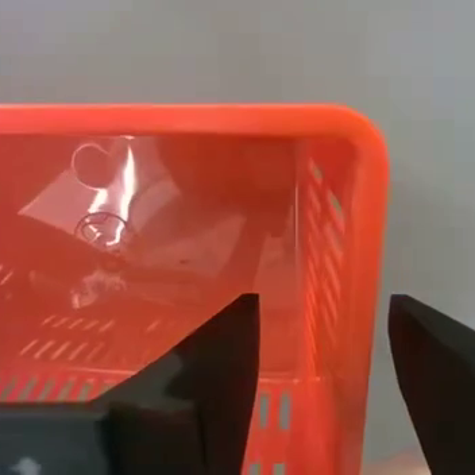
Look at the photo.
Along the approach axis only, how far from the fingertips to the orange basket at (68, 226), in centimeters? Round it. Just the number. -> 5
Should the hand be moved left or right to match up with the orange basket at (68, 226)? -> left
